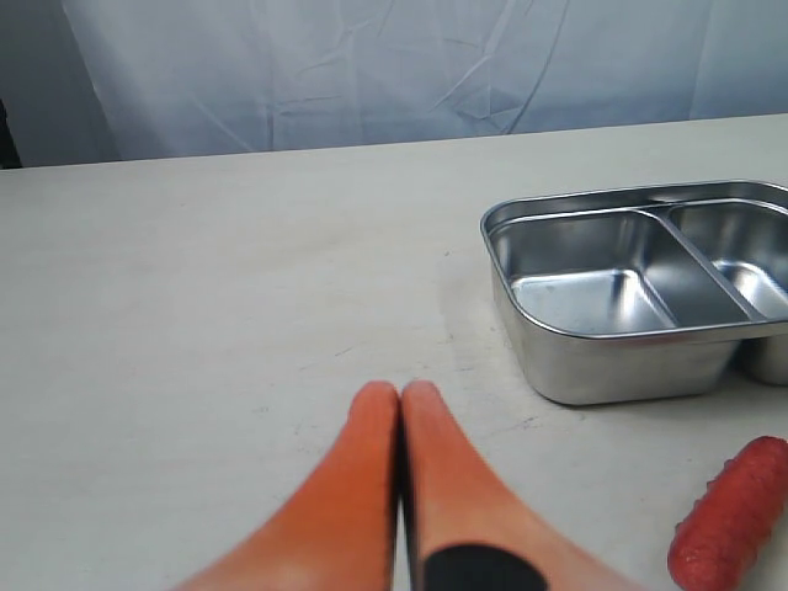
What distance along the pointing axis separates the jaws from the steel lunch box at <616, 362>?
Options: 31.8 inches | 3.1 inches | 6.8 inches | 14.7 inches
6.8 inches
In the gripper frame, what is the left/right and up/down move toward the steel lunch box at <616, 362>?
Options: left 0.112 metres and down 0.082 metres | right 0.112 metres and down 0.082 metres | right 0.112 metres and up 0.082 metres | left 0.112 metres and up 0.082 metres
right 0.112 metres and down 0.082 metres
